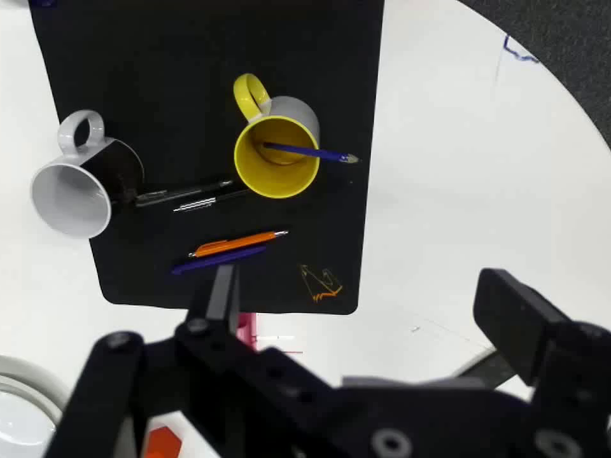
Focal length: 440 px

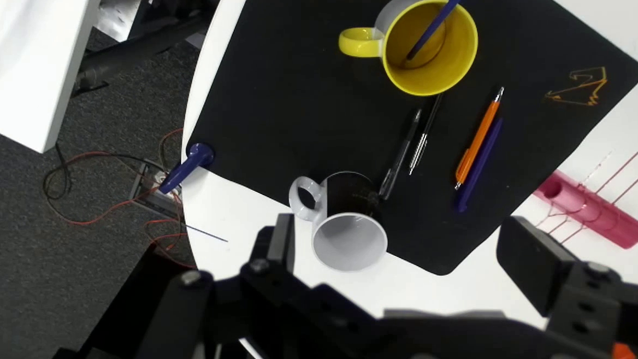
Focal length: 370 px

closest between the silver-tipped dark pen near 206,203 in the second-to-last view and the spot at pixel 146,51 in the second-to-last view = the spot at pixel 146,51 in the second-to-last view
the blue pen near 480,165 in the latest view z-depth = 47.3 centimetres
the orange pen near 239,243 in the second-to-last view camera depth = 55.8 centimetres
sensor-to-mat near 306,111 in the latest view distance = 45.8 centimetres
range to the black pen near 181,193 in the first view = 53.2 centimetres
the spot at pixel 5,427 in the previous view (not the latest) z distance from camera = 76.4 centimetres
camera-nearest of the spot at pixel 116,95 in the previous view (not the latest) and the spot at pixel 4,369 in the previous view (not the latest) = the spot at pixel 116,95 in the previous view (not the latest)
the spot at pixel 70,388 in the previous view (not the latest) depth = 72.0 centimetres
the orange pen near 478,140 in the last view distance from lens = 45.8 centimetres
